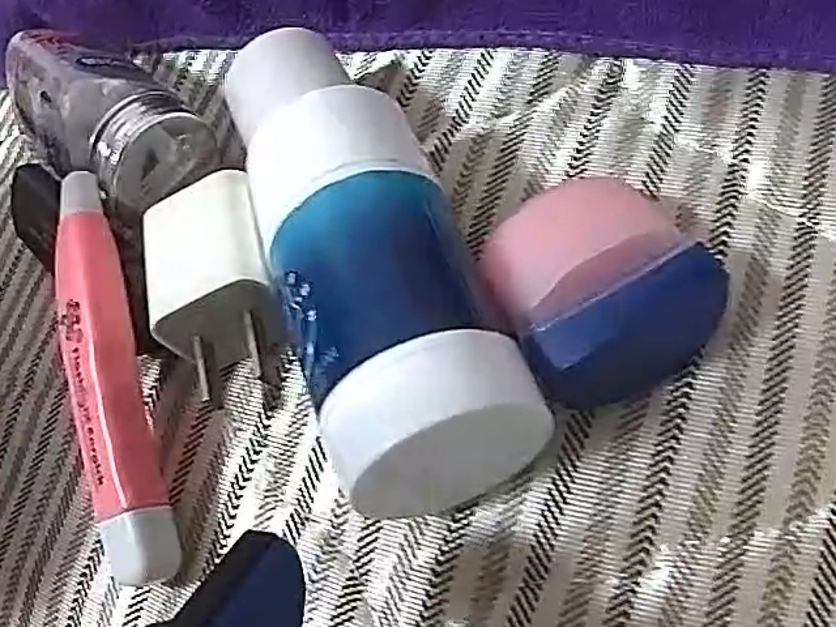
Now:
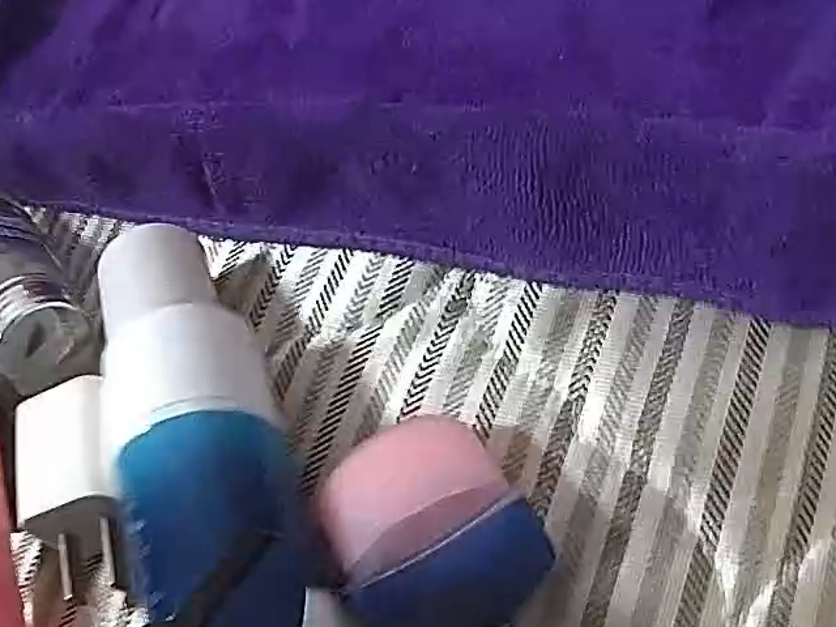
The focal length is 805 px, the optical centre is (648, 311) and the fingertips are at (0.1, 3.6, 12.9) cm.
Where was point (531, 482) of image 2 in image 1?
[705, 228]
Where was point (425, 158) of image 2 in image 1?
out of view
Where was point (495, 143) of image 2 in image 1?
out of view
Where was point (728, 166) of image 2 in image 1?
out of view
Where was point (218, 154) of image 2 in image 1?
out of view
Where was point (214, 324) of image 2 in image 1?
[368, 100]
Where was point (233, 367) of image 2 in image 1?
[392, 135]
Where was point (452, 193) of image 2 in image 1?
out of view
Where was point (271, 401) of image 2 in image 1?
[431, 168]
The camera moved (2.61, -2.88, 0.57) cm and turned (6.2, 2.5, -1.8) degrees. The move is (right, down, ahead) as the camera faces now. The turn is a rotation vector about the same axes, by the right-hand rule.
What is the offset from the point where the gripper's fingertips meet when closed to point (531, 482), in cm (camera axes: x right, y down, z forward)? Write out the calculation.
Same point in image 1: (705, 228)
Lens distortion: small
With the camera's turn undone = (705, 228) rotated by (-6.2, -2.5, 1.8) degrees = (671, 317)
Shift in y = 317 - 482 = -165 px
Pixels from centre = 317 - 311 = 6 px
Depth = (focal length * move down - pixels from centre * move ahead) / shift = (805 * (-2.88) - 6 * 0.57) / (-165) = (-2318.4 - 3.42) / (-165) = -2321.82 / (-165) = 14.1 cm
Right of the camera = (x - centre x) * depth / focal length = (531 - 648) * 14.1 / 805 = -2.0 cm
Down from the camera = (y - centre y) * depth / focal length = (482 - 311) * 14.1 / 805 = 3.0 cm
Offset = (right, down, depth) - fingertips = (-2.0, 3.0, 14.1) - (0.1, 3.6, 12.9) = (-2.1, -0.6, 1.2) cm
Between the fingers? maybe
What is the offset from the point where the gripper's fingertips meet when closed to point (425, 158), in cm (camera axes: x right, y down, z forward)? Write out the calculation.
Same point in image 1: out of view, so can't triangulate
Estimated depth ~ 15.1 cm
Right of the camera ~ -4.4 cm
Down from the camera ~ -3.0 cm
Offset = (right, down, depth) - fingertips = (-4.4, -3.0, 15.1) - (0.1, 3.6, 12.9) = (-4.5, -6.6, 2.2) cm
Between the fingers? no
